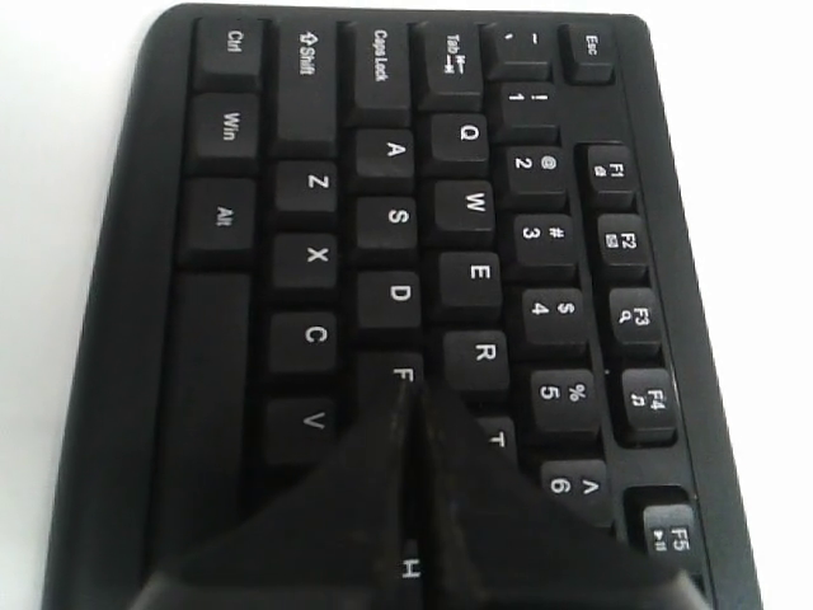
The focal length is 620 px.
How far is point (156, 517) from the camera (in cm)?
12.5
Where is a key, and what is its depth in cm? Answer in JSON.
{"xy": [224, 123], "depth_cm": 15.2}
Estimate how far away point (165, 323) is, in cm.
13.8
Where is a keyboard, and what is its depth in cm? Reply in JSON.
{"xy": [362, 200], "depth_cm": 14.8}
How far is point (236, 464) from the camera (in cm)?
12.7
